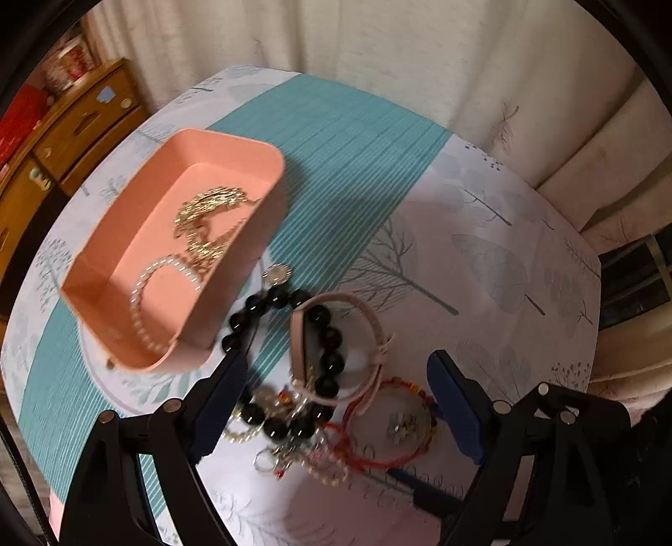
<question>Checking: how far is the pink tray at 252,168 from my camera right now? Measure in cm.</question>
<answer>Roughly 19 centimetres</answer>
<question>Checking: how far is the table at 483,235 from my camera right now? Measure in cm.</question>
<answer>Roughly 20 centimetres</answer>
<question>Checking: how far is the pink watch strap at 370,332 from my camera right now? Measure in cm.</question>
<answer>Roughly 17 centimetres</answer>
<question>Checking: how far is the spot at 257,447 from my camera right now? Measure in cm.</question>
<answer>Roughly 14 centimetres</answer>
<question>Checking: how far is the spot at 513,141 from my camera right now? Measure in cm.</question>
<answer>Roughly 21 centimetres</answer>
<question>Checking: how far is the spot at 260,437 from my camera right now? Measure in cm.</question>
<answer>Roughly 14 centimetres</answer>
